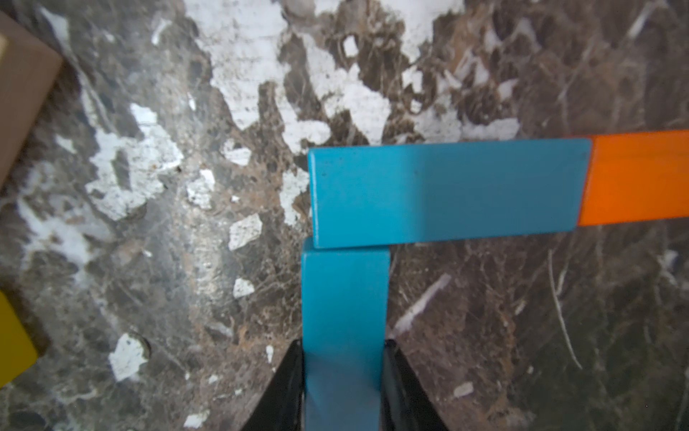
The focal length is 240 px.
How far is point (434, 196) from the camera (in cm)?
7.5
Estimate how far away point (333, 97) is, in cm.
8.0
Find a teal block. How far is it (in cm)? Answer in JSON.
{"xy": [343, 276], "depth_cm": 7.6}
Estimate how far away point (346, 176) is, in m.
0.072
